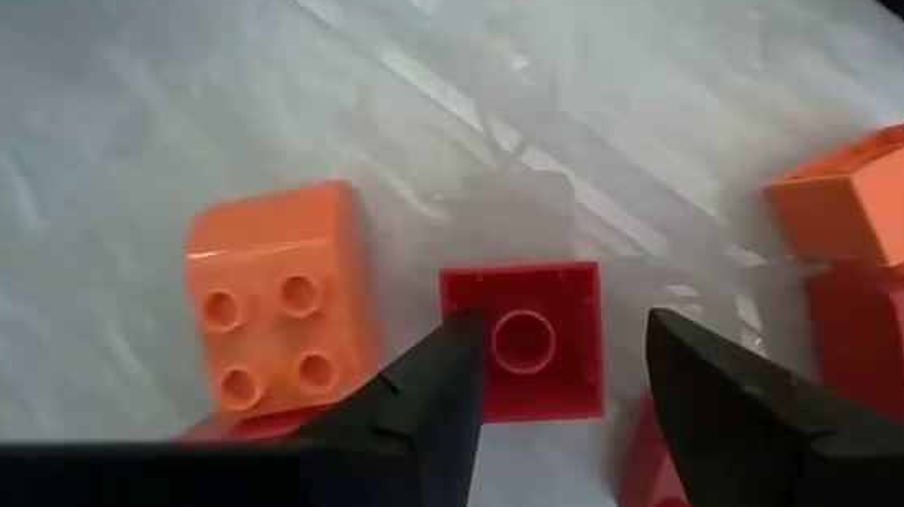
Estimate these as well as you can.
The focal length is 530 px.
If the photo is flipped horizontally, on which side of the red block near [536, 300] would the orange block near [274, 254] appear: left or right?
Answer:
right
Is pulling the orange block near [274, 254] to the left in the photo a way to move it away from the red block near [536, 300]?
Answer:
yes
